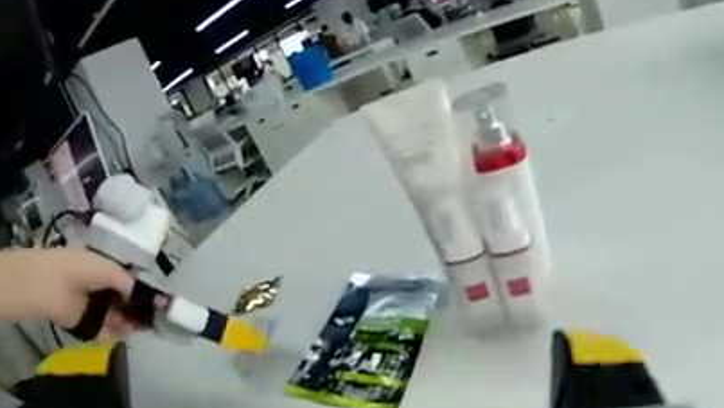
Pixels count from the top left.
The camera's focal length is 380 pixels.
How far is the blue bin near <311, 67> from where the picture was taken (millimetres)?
3029 millimetres
